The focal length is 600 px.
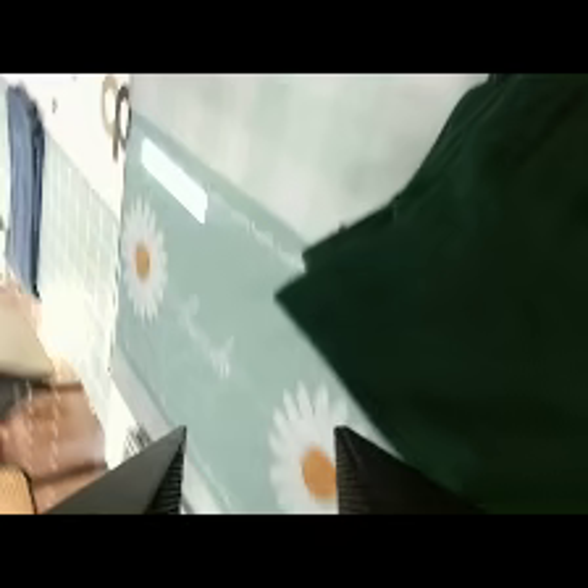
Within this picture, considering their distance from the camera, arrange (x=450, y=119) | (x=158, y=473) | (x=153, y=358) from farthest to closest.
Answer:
(x=153, y=358), (x=450, y=119), (x=158, y=473)

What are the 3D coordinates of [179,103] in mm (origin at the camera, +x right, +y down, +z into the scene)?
(-60, -179, 482)

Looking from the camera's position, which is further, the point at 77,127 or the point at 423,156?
the point at 77,127

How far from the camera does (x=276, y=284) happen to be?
39.3cm

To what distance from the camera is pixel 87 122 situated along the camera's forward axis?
0.697 m

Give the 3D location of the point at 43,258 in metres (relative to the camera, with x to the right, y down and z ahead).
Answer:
(-0.358, -0.115, 1.016)

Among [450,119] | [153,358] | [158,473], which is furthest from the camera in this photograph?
[153,358]

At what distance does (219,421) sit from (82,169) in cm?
40.9

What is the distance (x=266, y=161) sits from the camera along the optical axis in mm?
383

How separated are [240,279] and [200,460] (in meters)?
0.197

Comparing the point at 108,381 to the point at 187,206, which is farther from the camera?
the point at 108,381

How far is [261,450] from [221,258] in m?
0.147

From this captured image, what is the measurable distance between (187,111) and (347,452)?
1.215 feet

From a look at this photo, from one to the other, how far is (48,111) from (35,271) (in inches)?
12.92

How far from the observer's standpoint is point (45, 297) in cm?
104.2

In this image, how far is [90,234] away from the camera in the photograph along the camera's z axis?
75.3cm

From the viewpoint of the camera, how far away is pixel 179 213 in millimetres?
513

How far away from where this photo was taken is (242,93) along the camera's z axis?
0.397 metres

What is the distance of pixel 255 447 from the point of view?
0.452m

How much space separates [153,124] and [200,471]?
316mm

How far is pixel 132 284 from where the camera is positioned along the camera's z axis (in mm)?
644

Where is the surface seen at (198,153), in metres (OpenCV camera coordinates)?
(-0.044, -0.134, 0.466)

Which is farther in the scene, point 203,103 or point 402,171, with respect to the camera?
point 203,103
